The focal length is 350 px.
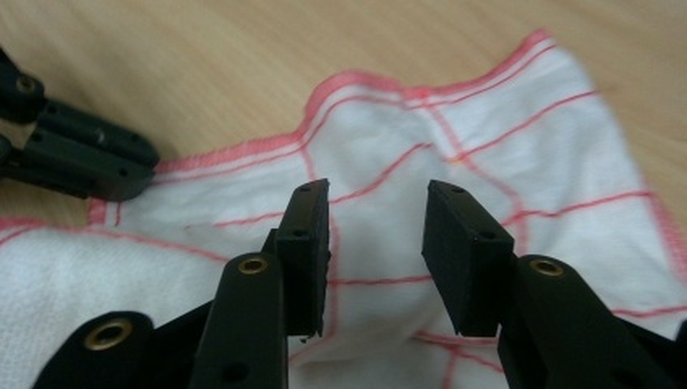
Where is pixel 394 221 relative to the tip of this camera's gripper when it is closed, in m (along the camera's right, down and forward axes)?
(0.011, 0.004, 0.026)

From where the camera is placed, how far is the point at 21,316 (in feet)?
0.333

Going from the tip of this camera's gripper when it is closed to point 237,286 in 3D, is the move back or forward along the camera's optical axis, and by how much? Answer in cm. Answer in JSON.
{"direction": "back", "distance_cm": 4.8}

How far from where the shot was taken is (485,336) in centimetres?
7.7

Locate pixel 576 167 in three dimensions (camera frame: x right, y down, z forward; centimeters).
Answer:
(10.7, -1.2, 16.0)

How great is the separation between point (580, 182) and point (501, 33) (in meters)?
0.101

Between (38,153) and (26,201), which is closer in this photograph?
(38,153)

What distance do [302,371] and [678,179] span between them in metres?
0.182

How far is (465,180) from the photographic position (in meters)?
0.157

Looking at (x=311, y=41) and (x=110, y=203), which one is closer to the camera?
(x=110, y=203)

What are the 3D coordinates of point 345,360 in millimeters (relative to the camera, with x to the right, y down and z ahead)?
(1, 59, 124)

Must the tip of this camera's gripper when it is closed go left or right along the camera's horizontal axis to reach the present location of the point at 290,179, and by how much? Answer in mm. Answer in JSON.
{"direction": "left", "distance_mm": 32}

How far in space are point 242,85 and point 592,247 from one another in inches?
7.04

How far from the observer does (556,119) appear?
174 mm

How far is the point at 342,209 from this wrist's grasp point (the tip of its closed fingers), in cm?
3.8

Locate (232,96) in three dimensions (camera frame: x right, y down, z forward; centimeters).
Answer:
(-5.7, -5.0, 18.2)

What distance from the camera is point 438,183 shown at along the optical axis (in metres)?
0.102

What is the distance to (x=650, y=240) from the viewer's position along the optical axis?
0.144 m

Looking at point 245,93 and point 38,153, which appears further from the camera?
point 245,93

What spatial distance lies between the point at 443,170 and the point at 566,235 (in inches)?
2.22

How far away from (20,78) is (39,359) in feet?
0.306

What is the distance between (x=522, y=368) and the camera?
0.062 metres

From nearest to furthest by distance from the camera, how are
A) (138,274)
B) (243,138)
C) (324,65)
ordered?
(138,274) → (243,138) → (324,65)

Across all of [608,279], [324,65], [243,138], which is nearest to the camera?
[608,279]

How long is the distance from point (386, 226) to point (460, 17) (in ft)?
0.490

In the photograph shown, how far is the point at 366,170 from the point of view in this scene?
154 millimetres

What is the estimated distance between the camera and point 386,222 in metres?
0.139
